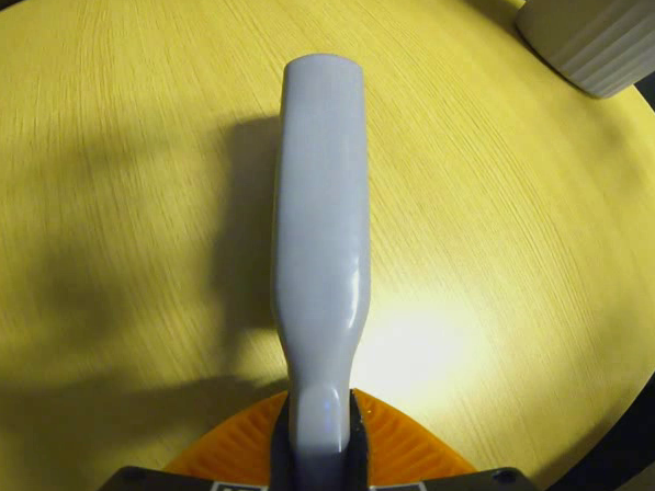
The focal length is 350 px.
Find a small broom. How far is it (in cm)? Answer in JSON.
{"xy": [320, 231], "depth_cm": 10.2}
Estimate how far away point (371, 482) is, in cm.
7.1
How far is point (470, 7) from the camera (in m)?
0.293
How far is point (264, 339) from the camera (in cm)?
16.4
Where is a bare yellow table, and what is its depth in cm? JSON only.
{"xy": [59, 221], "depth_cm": 15.8}
